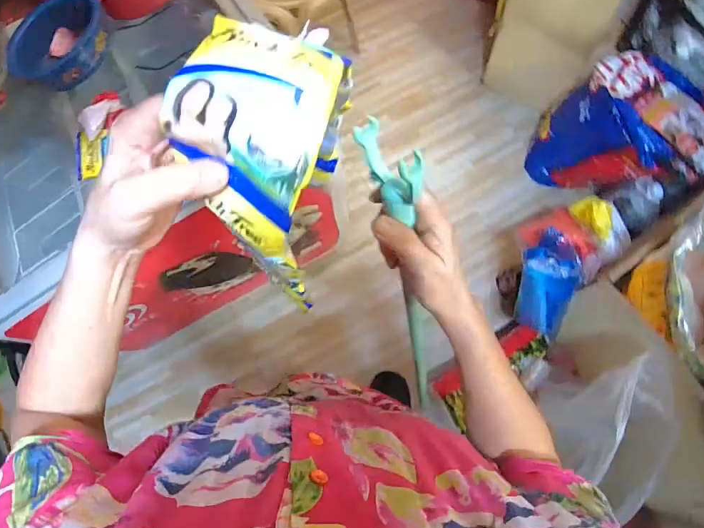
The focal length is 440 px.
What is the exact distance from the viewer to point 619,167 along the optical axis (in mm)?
1060

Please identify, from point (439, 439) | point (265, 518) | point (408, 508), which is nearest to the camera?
point (265, 518)

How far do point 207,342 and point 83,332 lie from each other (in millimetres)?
1091

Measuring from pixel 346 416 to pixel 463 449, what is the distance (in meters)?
0.101

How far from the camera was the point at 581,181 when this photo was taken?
122.7cm

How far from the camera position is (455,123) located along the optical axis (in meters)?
1.462

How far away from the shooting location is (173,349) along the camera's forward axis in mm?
1263

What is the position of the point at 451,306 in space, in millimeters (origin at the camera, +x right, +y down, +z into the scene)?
(82, 34, 350)

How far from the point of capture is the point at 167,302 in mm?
933

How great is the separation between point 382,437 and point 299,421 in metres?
0.065

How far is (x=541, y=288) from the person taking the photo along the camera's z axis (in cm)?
93.7

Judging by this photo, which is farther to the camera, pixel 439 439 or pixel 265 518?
pixel 439 439

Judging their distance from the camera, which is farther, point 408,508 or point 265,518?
point 408,508

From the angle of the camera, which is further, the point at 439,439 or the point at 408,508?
the point at 439,439

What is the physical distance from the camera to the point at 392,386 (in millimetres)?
1238

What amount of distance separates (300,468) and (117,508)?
0.120 m

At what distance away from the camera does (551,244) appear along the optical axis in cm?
89.5

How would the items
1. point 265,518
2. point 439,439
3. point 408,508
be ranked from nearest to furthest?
point 265,518 → point 408,508 → point 439,439

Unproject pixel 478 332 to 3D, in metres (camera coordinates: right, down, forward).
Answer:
(0.110, 0.057, 0.362)

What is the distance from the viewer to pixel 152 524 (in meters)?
0.191

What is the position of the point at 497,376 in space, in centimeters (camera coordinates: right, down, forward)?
(13.4, 9.8, 37.0)

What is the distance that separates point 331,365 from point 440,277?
1.198 meters

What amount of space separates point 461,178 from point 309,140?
51.09 inches
